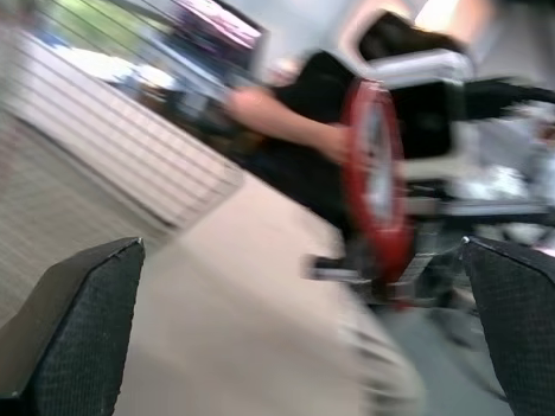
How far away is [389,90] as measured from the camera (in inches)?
8.49

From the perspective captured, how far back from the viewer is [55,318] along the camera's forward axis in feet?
0.202

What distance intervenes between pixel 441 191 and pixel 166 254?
0.217 metres

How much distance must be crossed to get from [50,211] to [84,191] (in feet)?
0.170

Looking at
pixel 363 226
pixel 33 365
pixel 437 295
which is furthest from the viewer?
pixel 437 295

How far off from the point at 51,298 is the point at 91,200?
318 mm

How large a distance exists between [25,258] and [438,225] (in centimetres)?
22.2

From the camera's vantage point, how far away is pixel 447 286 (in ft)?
0.706

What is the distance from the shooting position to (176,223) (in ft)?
1.333

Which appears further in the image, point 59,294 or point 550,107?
point 550,107

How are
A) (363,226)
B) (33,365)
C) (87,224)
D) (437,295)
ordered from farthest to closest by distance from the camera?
(87,224), (437,295), (363,226), (33,365)

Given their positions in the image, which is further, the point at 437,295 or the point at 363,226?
the point at 437,295

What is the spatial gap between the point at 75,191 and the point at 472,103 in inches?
11.40

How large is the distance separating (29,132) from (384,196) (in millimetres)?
359

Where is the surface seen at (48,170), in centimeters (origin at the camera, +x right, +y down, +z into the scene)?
(-18.2, -3.0, 36.5)

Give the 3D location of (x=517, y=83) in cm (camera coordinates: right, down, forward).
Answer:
(9.9, -5.1, 19.7)

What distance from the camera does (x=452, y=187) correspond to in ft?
0.723

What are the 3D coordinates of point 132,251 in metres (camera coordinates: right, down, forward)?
(-0.028, 0.009, 0.090)

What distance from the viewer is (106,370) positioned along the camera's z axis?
77 millimetres

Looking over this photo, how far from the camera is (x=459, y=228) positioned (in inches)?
8.30

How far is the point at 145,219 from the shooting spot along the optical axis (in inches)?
15.08

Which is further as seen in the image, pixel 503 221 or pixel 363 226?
pixel 503 221

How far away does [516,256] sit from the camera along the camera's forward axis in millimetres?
86
